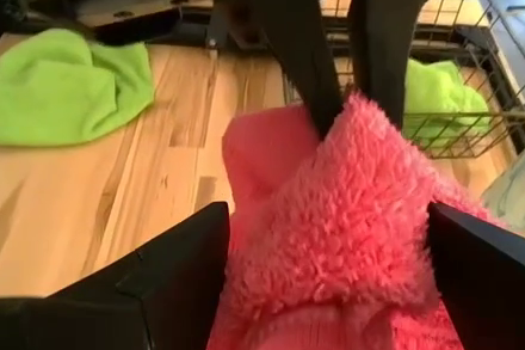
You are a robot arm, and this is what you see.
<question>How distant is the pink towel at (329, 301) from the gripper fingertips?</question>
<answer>1.0 in.</answer>
